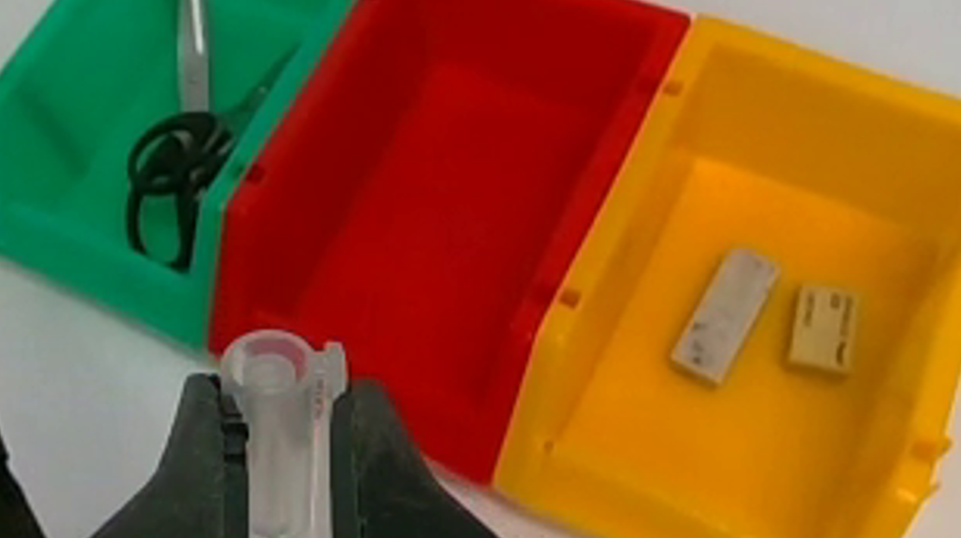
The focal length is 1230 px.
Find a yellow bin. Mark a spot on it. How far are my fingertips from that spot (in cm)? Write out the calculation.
Where the fingertips would meet: at (294, 412), depth ≈ 14.9 cm
Yellow bin: at (769, 489), depth ≈ 42.8 cm
Forward = object depth − fingertip depth = 42.8 − 14.9 = 27.9 cm
Right of the fingertips ≈ 16.3 cm
Down from the fingertips ≈ 7.2 cm
Distance = √(forward² + right² + down²) = √(27.9² + 16.3² + 7.2²) = 33.1 cm
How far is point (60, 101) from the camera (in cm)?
52.0
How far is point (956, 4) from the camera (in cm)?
50.8
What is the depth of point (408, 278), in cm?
49.5
